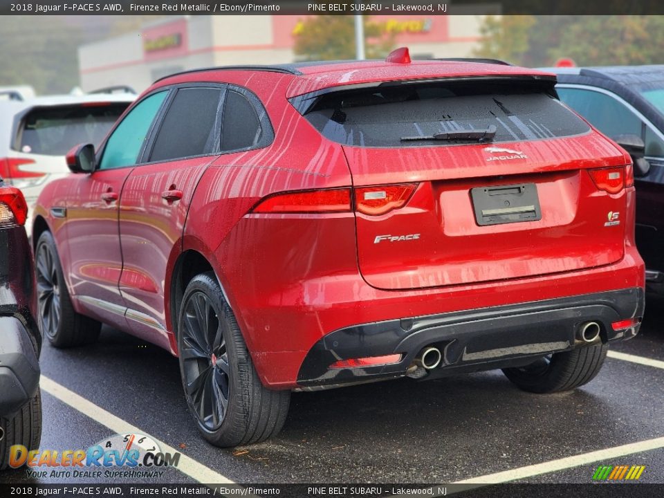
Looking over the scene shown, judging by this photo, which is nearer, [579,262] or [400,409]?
[579,262]

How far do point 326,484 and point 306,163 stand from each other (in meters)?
1.37

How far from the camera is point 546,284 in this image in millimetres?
4316

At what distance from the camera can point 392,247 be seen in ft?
13.4

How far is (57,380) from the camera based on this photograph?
20.5 ft

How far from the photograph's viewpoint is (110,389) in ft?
19.6

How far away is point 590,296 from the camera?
4.41 metres

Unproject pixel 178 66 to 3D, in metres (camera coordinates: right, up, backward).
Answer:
(-10.99, 13.08, -71.31)

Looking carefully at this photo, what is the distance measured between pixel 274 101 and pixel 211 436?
1.62 meters

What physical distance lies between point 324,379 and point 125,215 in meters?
1.97

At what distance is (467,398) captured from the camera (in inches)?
214

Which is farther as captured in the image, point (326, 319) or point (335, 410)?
point (335, 410)

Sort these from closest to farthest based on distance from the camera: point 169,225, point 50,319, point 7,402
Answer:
point 7,402 < point 169,225 < point 50,319

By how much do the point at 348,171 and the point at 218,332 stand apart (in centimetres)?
111

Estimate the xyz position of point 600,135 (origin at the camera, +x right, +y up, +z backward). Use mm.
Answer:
(1257, 532, -4648)

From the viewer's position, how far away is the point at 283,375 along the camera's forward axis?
13.9ft

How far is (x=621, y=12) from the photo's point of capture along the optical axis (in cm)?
5775

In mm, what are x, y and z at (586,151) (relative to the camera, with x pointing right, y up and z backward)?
(1145, 438, -4477)

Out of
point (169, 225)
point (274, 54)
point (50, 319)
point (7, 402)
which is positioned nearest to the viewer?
point (7, 402)

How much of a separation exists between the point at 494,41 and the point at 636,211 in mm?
59345

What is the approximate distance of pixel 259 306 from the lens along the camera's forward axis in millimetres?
4246

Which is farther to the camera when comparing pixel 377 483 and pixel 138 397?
pixel 138 397

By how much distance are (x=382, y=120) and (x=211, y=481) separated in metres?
1.74
